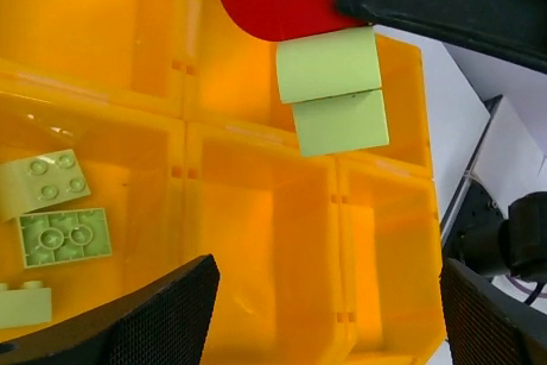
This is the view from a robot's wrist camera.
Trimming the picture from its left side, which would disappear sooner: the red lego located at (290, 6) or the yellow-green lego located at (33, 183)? The yellow-green lego.
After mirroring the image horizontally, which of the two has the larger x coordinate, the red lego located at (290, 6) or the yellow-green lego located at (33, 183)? The yellow-green lego.
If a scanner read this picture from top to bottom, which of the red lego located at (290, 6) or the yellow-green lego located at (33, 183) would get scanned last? The yellow-green lego.
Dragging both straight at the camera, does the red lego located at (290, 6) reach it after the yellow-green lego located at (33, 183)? No.
